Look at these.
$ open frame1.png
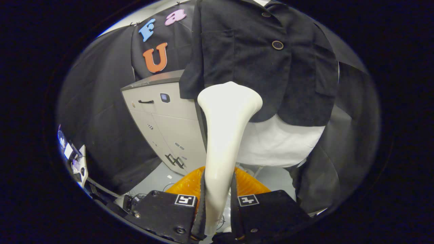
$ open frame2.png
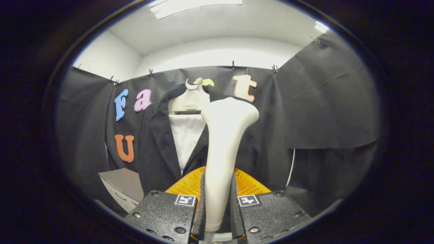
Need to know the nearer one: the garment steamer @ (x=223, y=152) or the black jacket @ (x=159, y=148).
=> the garment steamer
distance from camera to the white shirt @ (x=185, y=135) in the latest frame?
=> 276 millimetres
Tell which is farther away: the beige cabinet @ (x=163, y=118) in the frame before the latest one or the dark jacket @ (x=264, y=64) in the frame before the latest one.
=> the beige cabinet
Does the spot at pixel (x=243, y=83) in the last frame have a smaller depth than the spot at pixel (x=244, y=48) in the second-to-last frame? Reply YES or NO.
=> NO
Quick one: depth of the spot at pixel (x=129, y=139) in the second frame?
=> 704 millimetres
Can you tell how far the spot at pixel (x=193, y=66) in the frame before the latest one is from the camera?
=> 246 millimetres
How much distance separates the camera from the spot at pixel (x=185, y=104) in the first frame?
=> 337 millimetres
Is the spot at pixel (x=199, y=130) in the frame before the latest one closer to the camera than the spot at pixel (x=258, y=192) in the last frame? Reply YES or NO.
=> NO
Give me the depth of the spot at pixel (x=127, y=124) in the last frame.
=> 729 millimetres
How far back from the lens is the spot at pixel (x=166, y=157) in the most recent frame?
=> 237 millimetres
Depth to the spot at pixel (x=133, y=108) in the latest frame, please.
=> 754 millimetres
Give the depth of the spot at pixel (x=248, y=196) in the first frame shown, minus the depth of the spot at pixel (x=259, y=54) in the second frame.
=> -721 millimetres
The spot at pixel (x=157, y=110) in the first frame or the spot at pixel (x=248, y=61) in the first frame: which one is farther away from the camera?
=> the spot at pixel (x=157, y=110) in the first frame
